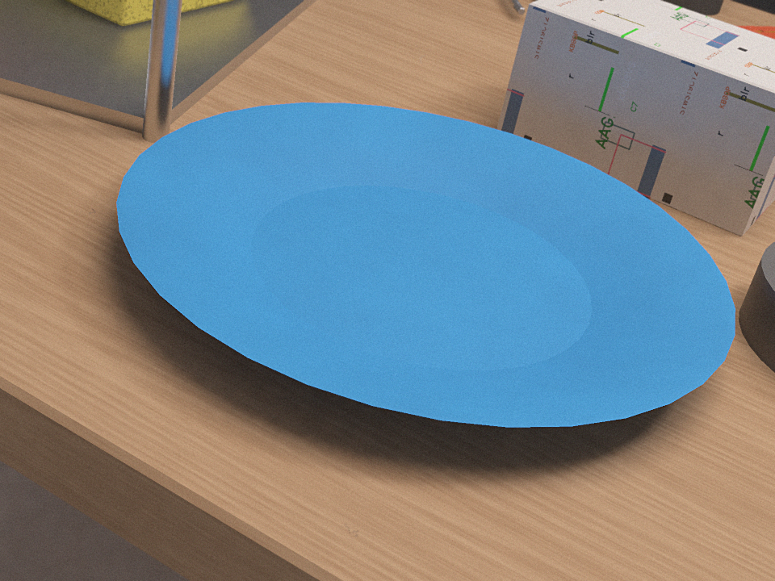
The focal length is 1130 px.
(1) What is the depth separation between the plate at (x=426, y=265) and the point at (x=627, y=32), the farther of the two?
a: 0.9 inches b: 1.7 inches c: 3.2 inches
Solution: c
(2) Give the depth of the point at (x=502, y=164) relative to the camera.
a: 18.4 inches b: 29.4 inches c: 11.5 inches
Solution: a
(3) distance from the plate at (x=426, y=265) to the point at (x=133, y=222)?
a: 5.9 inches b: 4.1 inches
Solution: b
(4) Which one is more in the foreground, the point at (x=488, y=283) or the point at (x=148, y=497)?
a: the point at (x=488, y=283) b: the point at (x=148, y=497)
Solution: b
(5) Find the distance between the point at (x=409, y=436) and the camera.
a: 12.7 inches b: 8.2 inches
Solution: a
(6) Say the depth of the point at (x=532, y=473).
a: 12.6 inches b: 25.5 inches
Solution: a
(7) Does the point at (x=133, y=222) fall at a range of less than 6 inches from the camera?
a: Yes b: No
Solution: b
